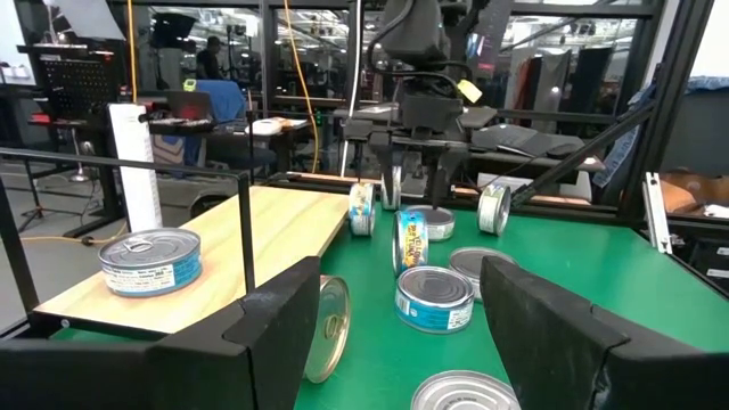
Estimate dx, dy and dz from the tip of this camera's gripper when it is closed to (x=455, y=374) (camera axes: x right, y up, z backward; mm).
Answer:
(53, -102, -158)

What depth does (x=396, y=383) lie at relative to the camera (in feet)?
0.992

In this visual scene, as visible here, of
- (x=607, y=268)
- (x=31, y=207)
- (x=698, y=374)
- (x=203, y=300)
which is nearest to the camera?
(x=698, y=374)

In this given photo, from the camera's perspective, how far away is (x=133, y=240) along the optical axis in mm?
340

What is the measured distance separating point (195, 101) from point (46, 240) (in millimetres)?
1278

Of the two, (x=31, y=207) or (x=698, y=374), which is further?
(x=31, y=207)

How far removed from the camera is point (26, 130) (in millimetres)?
2451

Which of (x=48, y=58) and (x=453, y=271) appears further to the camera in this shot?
(x=48, y=58)

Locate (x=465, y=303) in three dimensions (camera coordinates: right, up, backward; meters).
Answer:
(0.096, -0.094, -0.363)

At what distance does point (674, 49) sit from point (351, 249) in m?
0.609

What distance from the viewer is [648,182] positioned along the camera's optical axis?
648 mm

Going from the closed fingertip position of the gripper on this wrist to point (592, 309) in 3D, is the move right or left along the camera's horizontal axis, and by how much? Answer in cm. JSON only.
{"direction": "right", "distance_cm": 3.4}

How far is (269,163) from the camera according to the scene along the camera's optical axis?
190.9 cm

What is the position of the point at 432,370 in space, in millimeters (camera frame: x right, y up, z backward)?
(56, -140, -317)

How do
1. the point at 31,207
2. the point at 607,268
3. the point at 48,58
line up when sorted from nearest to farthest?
1. the point at 607,268
2. the point at 48,58
3. the point at 31,207

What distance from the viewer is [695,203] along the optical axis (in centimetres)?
98.8

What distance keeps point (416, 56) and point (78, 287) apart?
0.383 meters

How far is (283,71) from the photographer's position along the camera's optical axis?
10.578 ft

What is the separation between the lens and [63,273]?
1.912m

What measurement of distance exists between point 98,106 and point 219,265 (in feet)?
7.292

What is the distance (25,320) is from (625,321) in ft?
1.438

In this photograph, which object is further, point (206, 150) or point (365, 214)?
point (206, 150)

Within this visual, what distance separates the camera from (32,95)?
2104 millimetres

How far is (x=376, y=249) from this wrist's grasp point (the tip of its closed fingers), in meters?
0.435

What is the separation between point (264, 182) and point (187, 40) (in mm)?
3051

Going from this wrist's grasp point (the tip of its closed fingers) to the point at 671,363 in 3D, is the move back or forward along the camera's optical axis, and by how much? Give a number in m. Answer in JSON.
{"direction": "back", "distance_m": 0.063}

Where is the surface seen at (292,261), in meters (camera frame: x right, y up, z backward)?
(-0.082, -0.057, -0.400)
